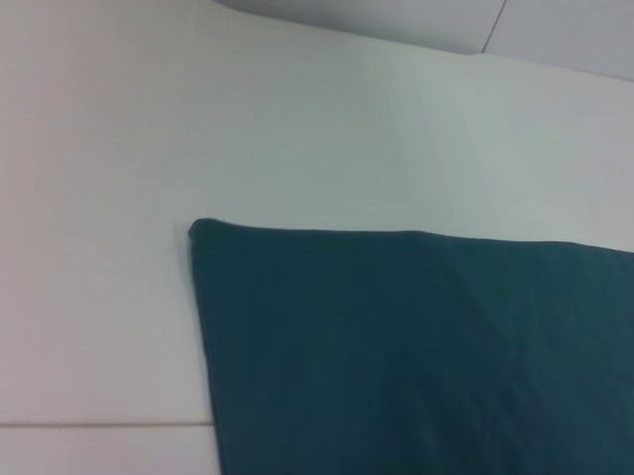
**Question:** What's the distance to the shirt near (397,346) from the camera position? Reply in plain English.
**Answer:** Looking through the camera, the shirt near (397,346) is about 37.0 cm away.

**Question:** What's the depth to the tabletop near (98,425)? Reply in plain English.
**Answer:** The camera depth at the tabletop near (98,425) is 28.5 cm.

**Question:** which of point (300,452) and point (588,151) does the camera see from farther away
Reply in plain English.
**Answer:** In this photo, of point (300,452) and point (588,151), the more distant one is point (588,151).

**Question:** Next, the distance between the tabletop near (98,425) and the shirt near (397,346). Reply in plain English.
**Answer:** Straight-line distance, the tabletop near (98,425) to the shirt near (397,346): 17.6 cm.

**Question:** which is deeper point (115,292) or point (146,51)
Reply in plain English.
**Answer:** Measured from the camera, the farther of point (115,292) and point (146,51) is point (146,51).

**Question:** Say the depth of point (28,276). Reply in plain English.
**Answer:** The camera is separated from point (28,276) by 34.1 cm.

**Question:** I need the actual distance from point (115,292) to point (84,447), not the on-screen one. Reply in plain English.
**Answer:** In the real scene, point (115,292) and point (84,447) are separated by 9.7 cm, point to point.

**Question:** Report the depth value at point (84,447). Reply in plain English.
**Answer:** Point (84,447) sits 27.6 cm from the camera.

